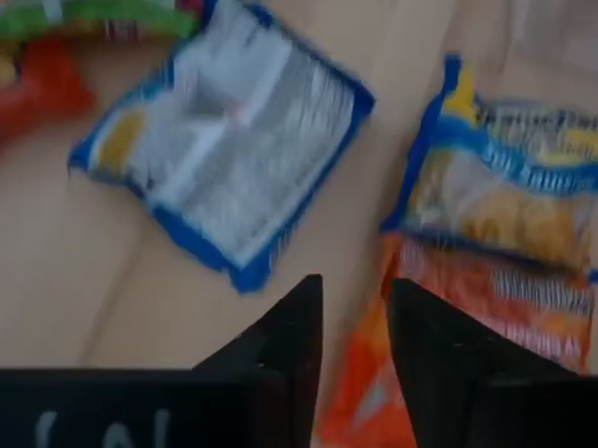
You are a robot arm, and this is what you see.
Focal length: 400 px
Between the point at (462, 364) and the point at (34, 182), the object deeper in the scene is the point at (34, 182).
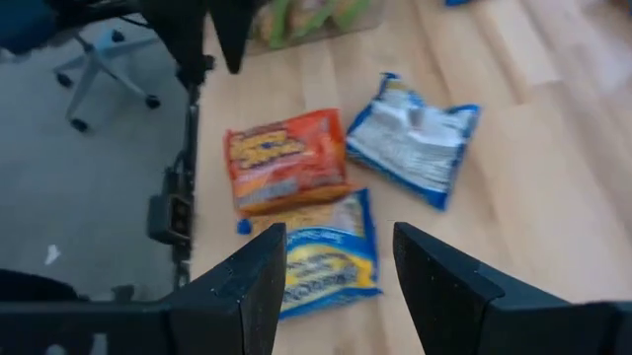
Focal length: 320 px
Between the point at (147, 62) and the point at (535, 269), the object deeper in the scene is the point at (147, 62).
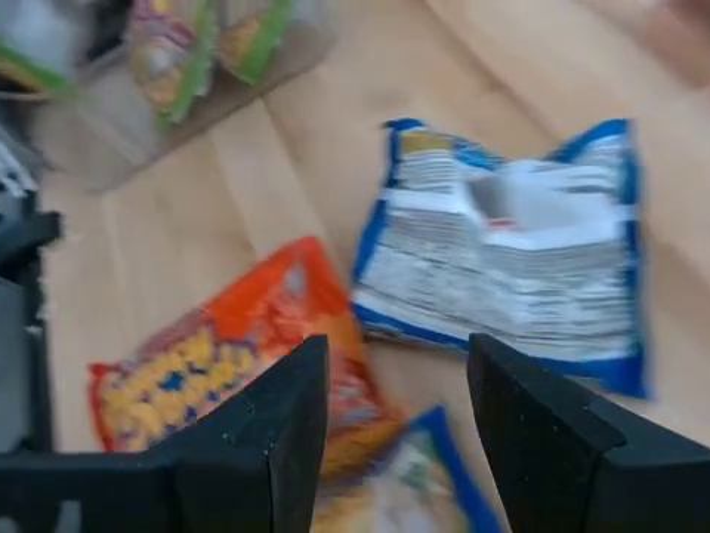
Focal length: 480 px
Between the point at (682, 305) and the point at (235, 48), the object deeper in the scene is the point at (235, 48).
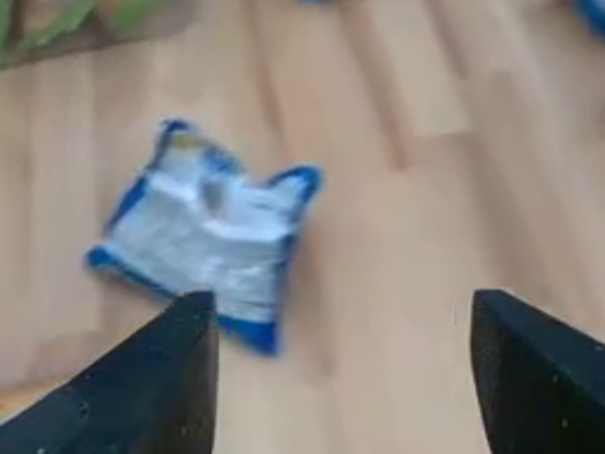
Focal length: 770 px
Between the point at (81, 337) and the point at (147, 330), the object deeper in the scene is the point at (81, 337).
